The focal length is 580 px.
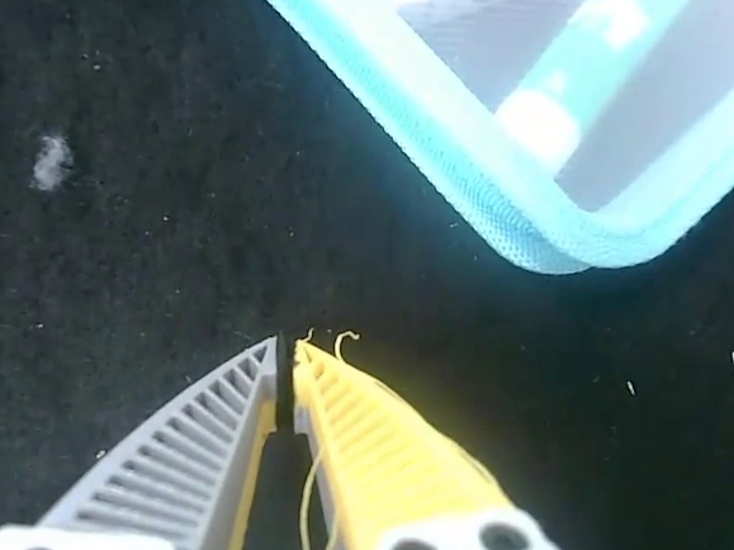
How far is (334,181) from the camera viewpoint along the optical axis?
0.149 m

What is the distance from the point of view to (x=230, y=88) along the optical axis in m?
0.150

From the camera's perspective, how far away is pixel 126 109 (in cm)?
14.8

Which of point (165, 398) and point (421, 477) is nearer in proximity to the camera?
point (421, 477)

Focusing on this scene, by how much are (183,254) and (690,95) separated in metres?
0.137

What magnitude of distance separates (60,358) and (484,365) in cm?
10.5

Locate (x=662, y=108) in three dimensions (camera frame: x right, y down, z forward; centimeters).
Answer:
(7.6, -4.3, 15.3)

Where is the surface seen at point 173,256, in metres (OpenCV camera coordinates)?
(-0.049, -0.005, 0.144)

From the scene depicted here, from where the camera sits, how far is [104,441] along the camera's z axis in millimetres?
137

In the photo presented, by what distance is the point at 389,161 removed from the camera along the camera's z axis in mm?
150

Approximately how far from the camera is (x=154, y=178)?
14.6 centimetres

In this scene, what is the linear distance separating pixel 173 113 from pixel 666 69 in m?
0.129

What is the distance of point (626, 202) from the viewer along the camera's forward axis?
5.58 inches

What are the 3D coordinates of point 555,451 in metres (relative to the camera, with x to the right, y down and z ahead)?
(0.046, 0.043, 0.144)

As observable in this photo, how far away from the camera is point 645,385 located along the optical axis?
14.8 centimetres

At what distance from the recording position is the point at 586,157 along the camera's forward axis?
0.149 m

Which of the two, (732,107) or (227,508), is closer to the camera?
(227,508)

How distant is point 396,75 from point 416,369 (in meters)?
0.070

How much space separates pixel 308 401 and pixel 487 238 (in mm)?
62

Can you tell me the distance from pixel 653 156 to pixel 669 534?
0.306ft
